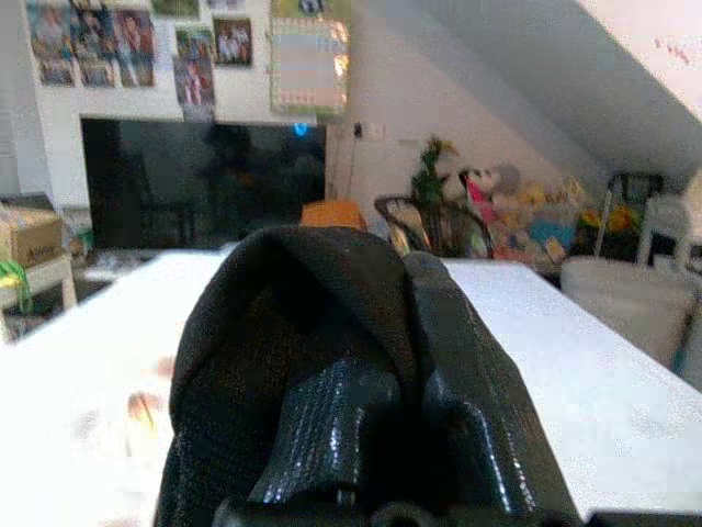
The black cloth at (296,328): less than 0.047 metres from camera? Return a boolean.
False
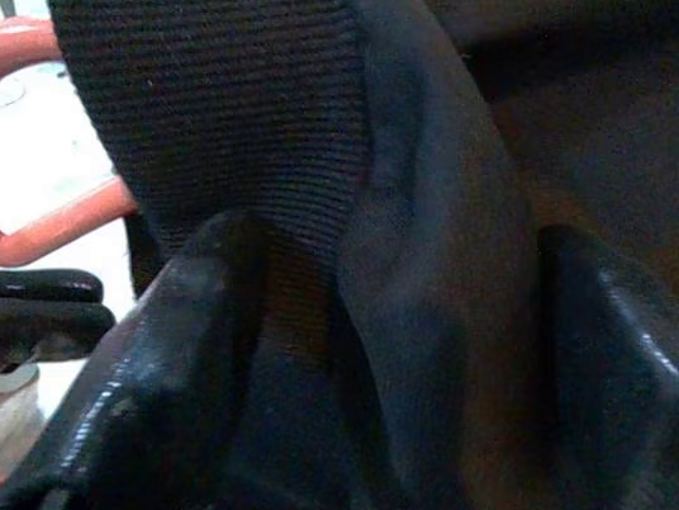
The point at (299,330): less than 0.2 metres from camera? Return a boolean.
True
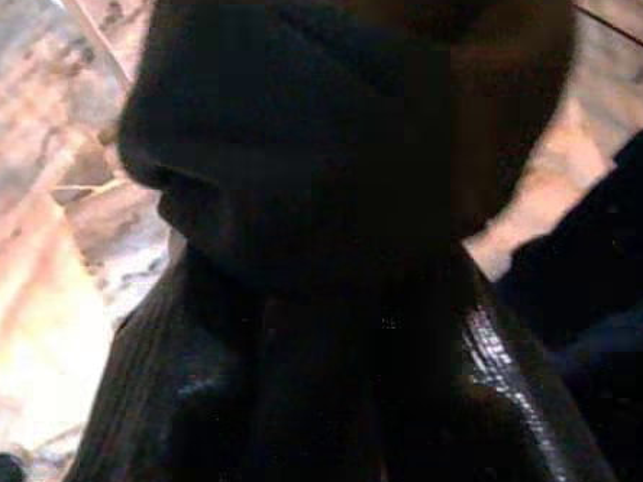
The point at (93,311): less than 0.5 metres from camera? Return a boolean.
False
